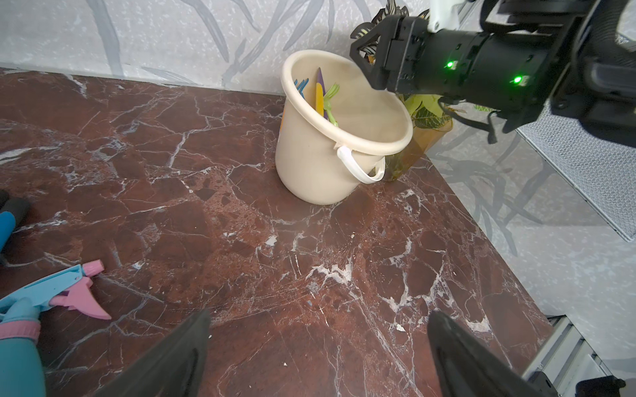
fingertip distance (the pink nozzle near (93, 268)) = 29.7 cm.
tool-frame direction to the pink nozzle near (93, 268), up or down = Down.
